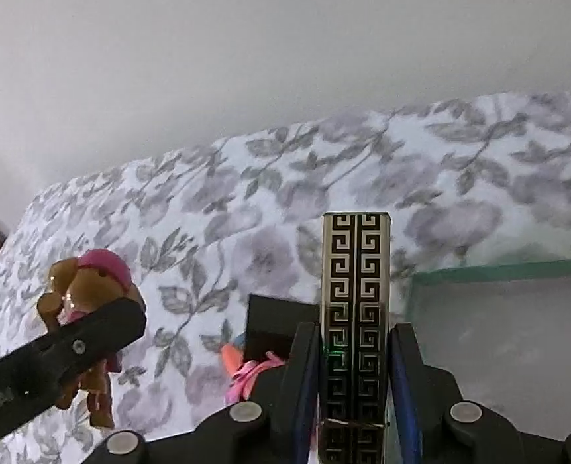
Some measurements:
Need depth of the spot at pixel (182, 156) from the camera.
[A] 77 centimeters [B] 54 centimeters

B

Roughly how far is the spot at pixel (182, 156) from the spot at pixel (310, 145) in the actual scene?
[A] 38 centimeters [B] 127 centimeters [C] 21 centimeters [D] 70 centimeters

C

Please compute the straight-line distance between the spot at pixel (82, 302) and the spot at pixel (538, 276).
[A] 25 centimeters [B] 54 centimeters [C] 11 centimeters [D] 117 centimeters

A

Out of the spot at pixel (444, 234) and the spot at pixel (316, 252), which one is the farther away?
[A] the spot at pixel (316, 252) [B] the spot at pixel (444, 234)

A

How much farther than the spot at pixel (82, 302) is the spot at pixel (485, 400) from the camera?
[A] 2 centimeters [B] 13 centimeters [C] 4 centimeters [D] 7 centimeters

C

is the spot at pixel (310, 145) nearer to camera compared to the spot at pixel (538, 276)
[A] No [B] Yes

A

